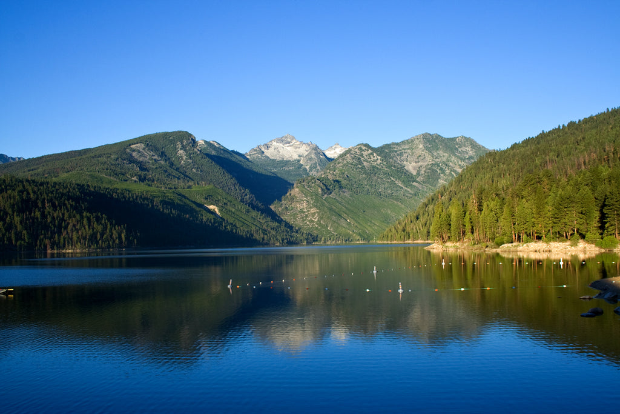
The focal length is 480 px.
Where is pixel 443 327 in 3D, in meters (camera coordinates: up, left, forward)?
(-12.89, -14.29, 51.34)

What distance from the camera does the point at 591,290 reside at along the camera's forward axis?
7200 cm

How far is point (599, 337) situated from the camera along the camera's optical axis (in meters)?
44.6

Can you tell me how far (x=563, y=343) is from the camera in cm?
4322

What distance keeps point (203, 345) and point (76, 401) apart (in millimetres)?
14857

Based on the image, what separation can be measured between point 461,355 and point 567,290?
137 feet

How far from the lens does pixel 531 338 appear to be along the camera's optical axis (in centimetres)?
4562

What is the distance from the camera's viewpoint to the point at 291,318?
2323 inches

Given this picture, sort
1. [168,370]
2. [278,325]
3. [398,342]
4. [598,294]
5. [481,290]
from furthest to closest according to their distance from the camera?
[481,290] > [598,294] > [278,325] > [398,342] > [168,370]

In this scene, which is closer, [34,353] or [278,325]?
[34,353]

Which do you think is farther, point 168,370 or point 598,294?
point 598,294

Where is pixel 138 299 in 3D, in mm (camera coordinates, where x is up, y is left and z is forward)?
(-15068, 28005, 78562)

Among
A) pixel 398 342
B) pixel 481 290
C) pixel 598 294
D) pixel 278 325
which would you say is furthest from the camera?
pixel 481 290

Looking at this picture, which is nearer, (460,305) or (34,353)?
(34,353)

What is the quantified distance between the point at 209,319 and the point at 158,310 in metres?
11.7

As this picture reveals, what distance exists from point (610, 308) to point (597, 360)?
23.7m

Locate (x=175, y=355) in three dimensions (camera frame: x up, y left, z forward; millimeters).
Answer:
(-13168, 11905, 42594)

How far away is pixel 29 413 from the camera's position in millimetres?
30266

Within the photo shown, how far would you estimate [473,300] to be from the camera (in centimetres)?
6881

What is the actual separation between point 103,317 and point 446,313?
4370cm

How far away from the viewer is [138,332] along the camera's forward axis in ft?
171

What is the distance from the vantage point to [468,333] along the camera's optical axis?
158 feet

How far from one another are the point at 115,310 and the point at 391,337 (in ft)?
133
